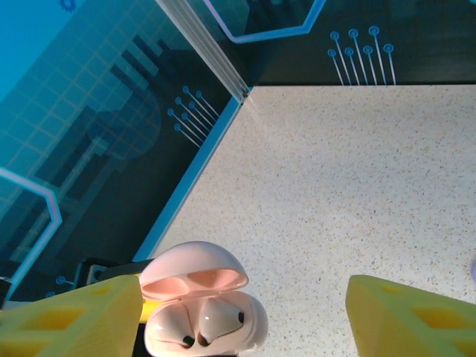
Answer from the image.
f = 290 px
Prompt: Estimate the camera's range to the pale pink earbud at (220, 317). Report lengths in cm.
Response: 10.4 centimeters

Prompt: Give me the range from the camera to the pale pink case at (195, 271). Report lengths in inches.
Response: 4.1 inches

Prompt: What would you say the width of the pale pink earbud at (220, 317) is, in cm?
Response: 1.5 centimeters

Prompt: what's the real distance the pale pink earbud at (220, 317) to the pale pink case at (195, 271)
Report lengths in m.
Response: 0.019 meters

